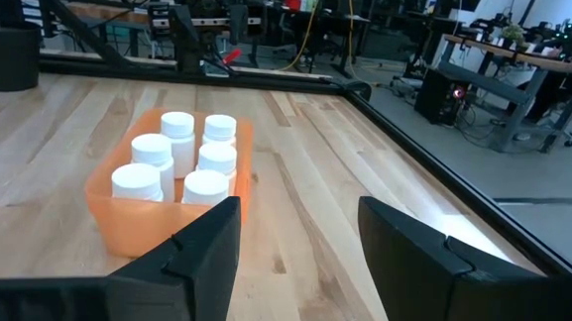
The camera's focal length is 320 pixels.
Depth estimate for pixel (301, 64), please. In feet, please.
~11.9 ft.
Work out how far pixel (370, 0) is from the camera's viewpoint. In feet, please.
~12.7 ft.
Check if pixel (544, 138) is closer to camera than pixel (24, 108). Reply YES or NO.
NO.
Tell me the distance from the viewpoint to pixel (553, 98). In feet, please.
~9.1 ft.
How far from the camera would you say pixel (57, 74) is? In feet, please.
~2.0 ft.
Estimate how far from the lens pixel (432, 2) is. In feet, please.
~11.9 ft.
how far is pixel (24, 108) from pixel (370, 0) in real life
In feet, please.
~13.5 ft.
